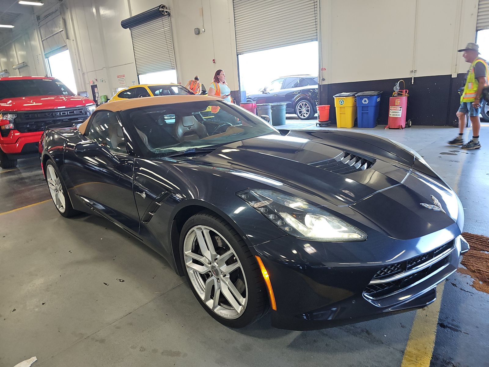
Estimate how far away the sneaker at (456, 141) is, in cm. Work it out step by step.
Edges: (447, 142), (463, 141)
Actual size across the view ≈ 28.2 cm
Size in the image = √((463 − 447)² + (142 − 141)²) = 16 px
Focal length ≈ 320 px
Depth = focal length × actual size / size in the image = 320 × 28.2 / 16 = 564.0 cm
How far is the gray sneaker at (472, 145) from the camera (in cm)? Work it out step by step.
Edges: (461, 146), (481, 146)
Actual size across the view ≈ 33.7 cm
Size in the image = 481 − 461 = 20 px
Depth = focal length × actual size / size in the image = 320 × 33.7 / 20 = 539.2 cm
